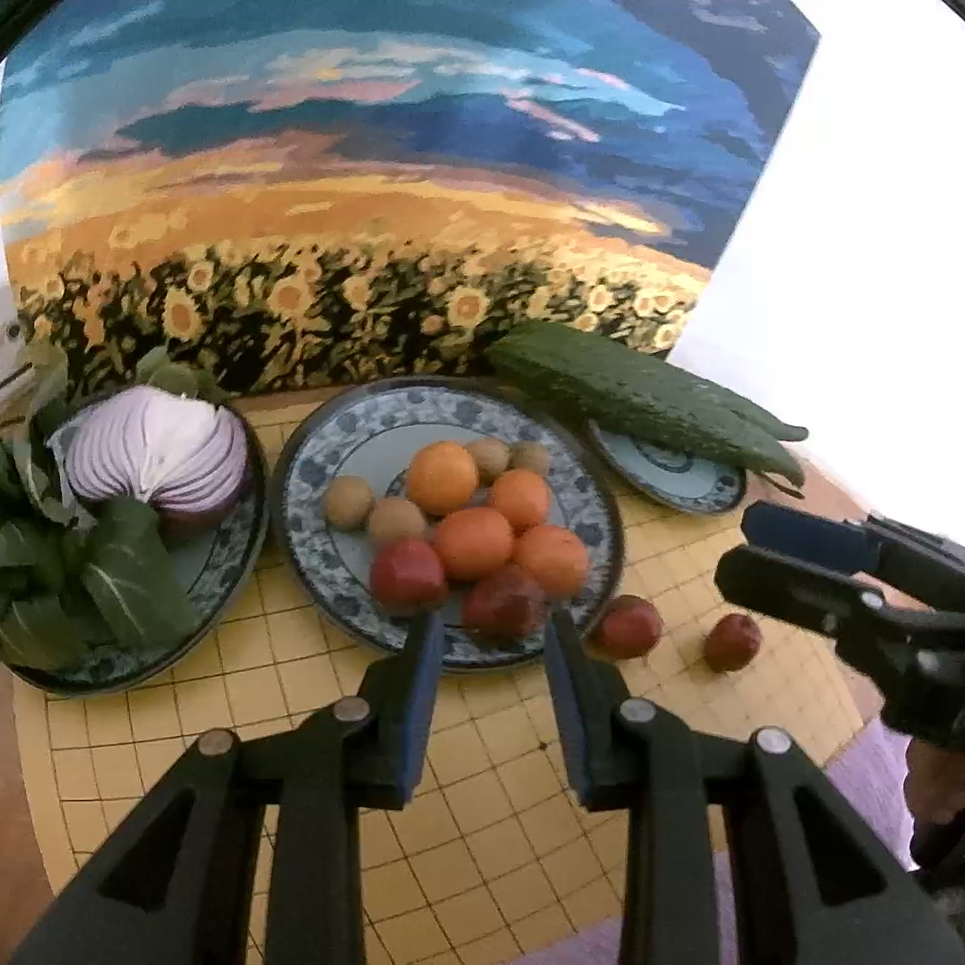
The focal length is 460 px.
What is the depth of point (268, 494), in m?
0.184
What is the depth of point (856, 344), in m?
0.306
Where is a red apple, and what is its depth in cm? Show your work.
Position in the image: (407, 581)
Opposite edges: (370, 586), (443, 566)
Size in the image = √((443 - 370)² + (586 - 566)²) = 76 px
Actual size ≈ 3.0 cm
Distance = focal length × actual size / size in the image = 460 × 3.0 / 76 = 18.2 cm
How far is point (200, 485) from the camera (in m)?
0.150
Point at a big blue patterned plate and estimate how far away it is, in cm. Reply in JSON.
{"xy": [367, 433], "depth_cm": 23.7}
